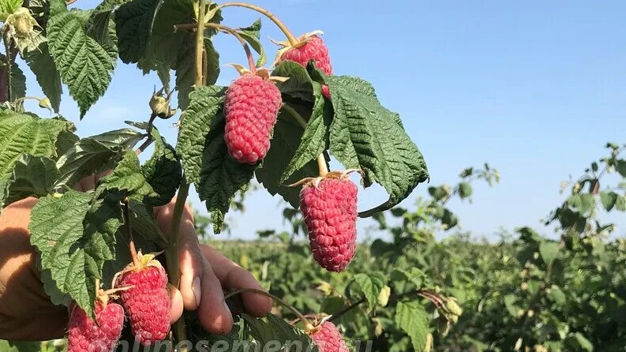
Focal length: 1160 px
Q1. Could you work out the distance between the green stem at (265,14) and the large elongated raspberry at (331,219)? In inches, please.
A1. 4 inches

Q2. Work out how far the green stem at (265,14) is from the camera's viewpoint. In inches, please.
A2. 19 inches

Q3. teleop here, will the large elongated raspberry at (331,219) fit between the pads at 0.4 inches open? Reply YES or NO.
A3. NO

